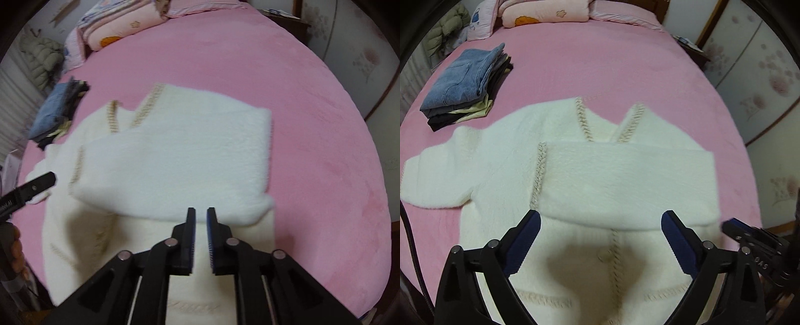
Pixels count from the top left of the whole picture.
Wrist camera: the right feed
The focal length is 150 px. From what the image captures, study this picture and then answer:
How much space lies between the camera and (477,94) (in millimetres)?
272

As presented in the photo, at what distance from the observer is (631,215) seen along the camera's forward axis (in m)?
0.25

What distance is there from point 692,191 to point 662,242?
0.13 m

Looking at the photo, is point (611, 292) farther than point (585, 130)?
No

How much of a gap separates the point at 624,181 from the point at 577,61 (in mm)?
444

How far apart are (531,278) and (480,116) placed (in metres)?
0.39

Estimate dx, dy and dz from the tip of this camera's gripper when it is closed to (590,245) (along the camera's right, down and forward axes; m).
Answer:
(-0.013, 0.082, 0.086)

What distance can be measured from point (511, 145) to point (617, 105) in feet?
0.87

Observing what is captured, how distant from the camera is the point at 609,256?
0.691ft

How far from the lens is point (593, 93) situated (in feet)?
1.23

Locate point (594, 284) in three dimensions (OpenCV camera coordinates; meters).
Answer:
(-0.006, 0.174, 0.187)

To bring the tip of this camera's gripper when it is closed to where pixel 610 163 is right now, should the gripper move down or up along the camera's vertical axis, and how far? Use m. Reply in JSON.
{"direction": "up", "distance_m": 0.045}

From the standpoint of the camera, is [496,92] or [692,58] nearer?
[496,92]

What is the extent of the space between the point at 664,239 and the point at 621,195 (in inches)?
4.56

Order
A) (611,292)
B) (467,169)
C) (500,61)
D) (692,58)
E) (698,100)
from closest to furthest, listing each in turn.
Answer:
(611,292), (467,169), (500,61), (698,100), (692,58)

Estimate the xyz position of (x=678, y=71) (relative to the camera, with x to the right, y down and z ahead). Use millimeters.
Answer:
(373, -454, 538)

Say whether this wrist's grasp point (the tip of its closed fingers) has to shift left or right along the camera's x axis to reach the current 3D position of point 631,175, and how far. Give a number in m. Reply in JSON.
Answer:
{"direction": "right", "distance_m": 0.061}

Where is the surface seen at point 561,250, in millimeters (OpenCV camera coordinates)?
(-56, 123, 206)

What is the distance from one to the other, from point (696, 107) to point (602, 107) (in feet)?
1.14

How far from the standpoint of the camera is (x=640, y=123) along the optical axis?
0.33 m

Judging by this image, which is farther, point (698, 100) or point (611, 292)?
point (698, 100)

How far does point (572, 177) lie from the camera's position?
0.873ft

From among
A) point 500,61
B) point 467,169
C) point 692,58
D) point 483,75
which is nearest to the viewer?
point 467,169

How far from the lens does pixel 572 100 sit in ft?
1.06

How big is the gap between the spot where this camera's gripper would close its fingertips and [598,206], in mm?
124

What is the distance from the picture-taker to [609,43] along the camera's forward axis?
0.55 metres

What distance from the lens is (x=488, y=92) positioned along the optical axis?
12.42 inches
